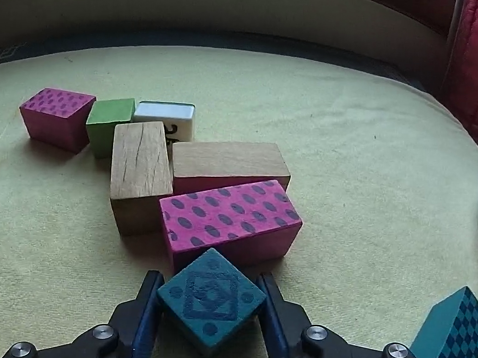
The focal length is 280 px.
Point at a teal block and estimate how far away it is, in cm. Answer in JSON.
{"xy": [211, 299], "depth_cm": 9.6}
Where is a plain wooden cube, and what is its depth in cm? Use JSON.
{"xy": [139, 165], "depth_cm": 13.5}
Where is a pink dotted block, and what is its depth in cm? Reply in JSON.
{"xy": [53, 115], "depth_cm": 16.0}
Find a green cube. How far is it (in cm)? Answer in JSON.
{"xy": [109, 113], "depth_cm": 16.3}
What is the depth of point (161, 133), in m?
0.152
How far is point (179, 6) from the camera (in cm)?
35.7
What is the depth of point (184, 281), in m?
0.099
